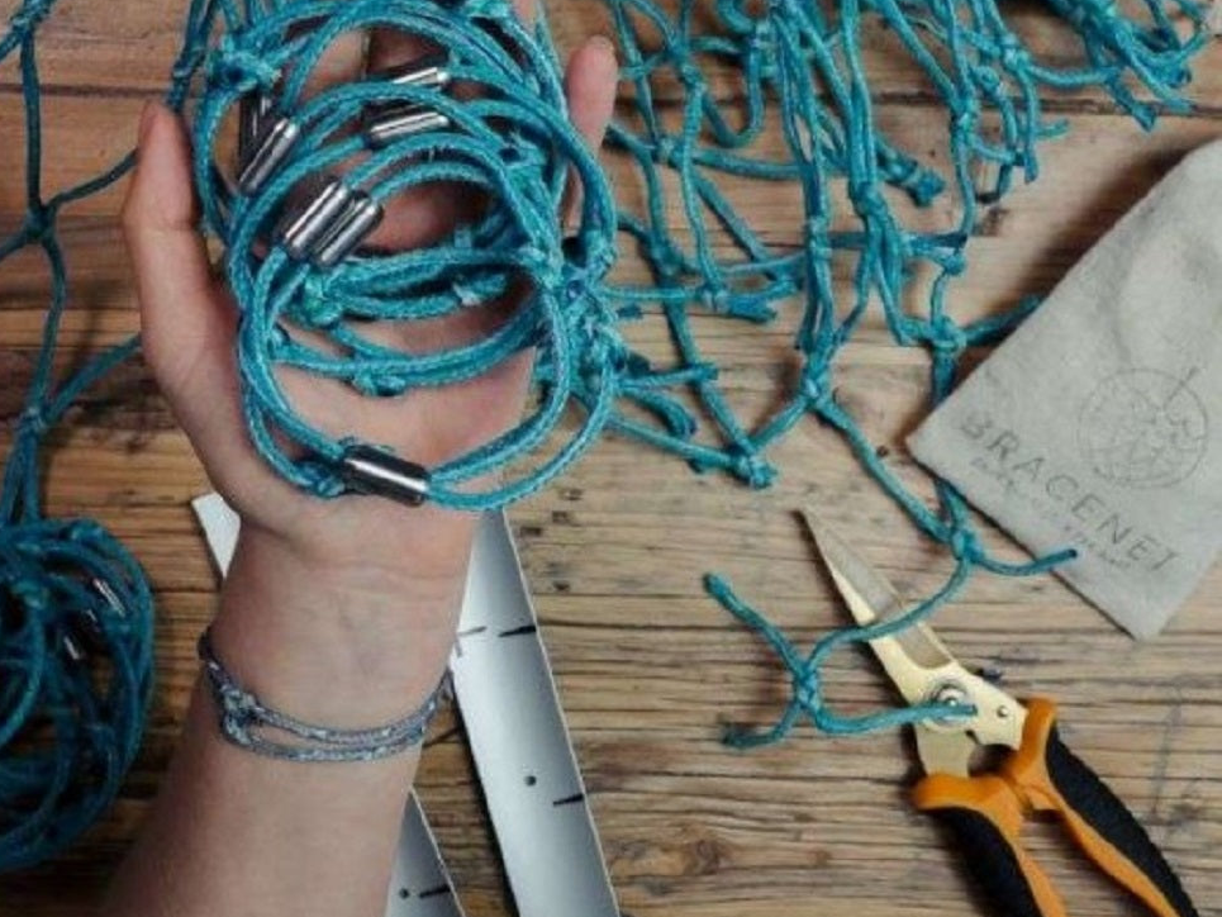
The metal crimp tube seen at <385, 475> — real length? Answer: About 2.2 cm
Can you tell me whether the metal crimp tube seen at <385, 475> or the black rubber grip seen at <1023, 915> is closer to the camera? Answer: The metal crimp tube
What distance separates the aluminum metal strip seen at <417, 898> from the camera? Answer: About 84.2 cm
